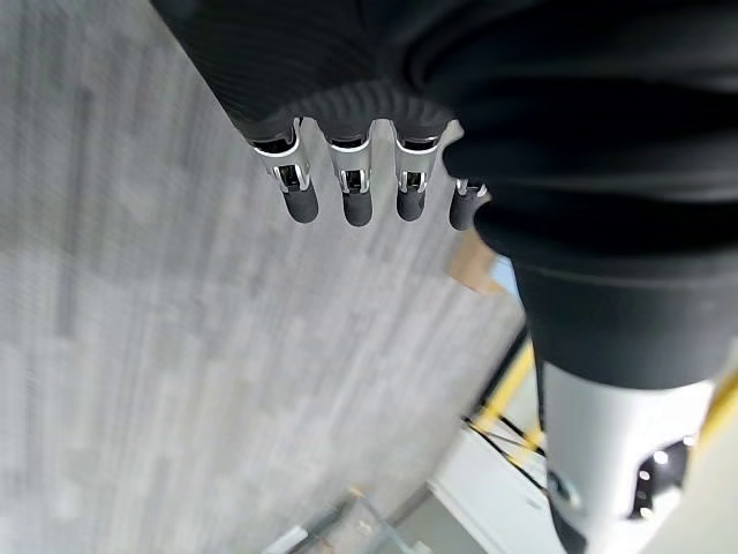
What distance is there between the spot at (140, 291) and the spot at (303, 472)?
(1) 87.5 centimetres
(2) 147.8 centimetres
1
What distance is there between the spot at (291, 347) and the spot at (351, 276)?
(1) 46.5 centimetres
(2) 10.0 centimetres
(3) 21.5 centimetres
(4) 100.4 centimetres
3
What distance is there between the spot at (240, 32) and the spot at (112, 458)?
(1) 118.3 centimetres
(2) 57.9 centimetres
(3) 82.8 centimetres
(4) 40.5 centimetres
3
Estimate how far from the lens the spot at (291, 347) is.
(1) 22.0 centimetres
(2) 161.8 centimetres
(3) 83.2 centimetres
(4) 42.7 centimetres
3
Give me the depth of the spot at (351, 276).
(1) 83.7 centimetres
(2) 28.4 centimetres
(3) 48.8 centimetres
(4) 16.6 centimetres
1
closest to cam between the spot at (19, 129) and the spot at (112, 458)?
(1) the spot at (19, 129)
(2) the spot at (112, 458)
1
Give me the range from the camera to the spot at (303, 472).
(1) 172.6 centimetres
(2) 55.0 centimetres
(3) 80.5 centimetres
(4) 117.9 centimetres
4
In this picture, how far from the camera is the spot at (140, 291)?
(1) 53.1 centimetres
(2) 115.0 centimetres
1
